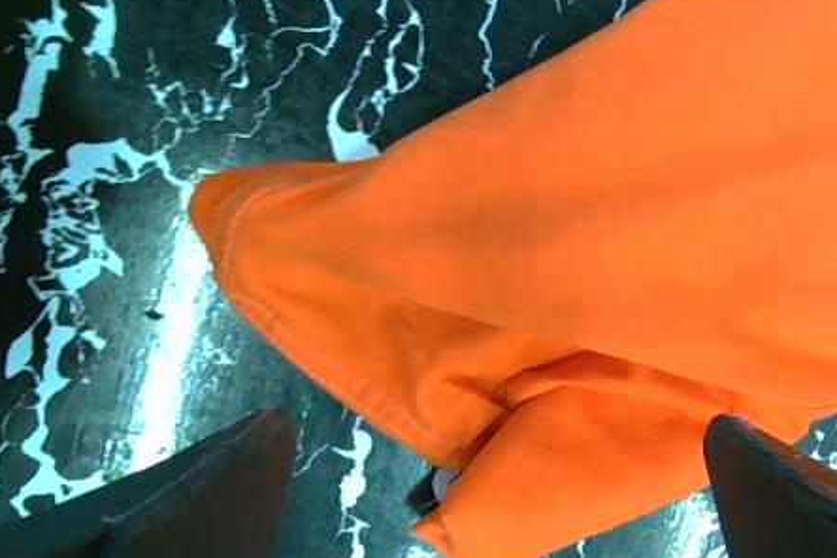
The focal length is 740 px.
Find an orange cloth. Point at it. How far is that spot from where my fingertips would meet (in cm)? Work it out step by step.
Where the fingertips would meet: at (500, 436), depth ≈ 14.9 cm
Orange cloth: at (822, 168), depth ≈ 23.1 cm
Forward = object depth - fingertip depth = 23.1 - 14.9 = 8.2 cm
Right of the fingertips ≈ 10.1 cm
Down from the fingertips ≈ -7.4 cm
Total distance = √(forward² + right² + down²) = √(8.2² + 10.1² + (-7.4)²) = 15.0 cm
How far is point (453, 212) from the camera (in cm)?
21.1
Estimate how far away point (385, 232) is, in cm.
20.8
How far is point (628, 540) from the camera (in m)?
0.29
